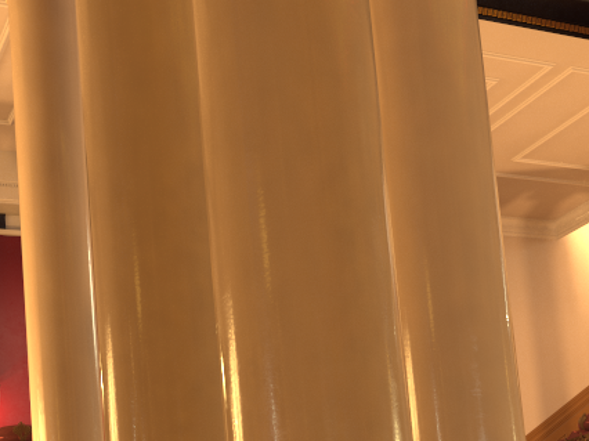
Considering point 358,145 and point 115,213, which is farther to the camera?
point 115,213

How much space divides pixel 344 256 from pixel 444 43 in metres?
1.49

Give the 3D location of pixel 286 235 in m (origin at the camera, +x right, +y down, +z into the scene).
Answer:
(-0.01, 0.03, 2.22)

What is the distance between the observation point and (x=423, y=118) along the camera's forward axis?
3482 millimetres

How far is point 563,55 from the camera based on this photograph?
10.1m

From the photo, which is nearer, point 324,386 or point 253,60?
point 324,386

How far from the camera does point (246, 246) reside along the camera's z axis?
2.25 metres

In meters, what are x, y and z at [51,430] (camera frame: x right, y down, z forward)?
(-1.16, 1.03, 6.01)

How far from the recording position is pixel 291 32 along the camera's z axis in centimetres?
235

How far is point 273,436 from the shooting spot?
2122 millimetres

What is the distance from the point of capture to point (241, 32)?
237cm

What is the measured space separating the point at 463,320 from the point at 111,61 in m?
1.11

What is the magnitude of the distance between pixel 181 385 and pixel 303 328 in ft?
2.67

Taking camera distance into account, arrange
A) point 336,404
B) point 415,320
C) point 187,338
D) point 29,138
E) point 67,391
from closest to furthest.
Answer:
1. point 336,404
2. point 187,338
3. point 415,320
4. point 67,391
5. point 29,138

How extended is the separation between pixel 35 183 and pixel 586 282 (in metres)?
9.13

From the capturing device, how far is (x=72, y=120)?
6570 millimetres

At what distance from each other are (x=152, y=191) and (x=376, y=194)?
0.88m

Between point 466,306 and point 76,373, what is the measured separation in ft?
10.6

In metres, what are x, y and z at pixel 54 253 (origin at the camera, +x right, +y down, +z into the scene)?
(-1.17, 0.19, 6.28)

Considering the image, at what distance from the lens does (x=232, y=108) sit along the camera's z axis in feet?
7.68

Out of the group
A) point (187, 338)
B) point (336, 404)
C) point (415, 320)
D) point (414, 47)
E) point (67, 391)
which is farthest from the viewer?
point (67, 391)

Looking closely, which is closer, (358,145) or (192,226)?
(358,145)

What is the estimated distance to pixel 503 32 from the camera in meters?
9.65
